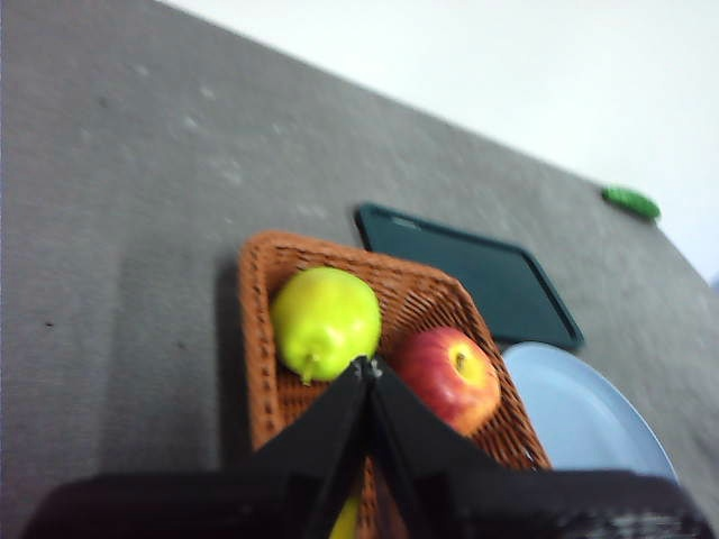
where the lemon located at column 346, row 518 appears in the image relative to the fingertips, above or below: below
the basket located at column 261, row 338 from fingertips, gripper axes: 6 cm to the left, 6 cm down and 13 cm forward
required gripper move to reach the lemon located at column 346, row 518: 0 cm to the left, 1 cm down and 4 cm back
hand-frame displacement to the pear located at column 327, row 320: 2 cm to the left, 6 cm down and 15 cm forward
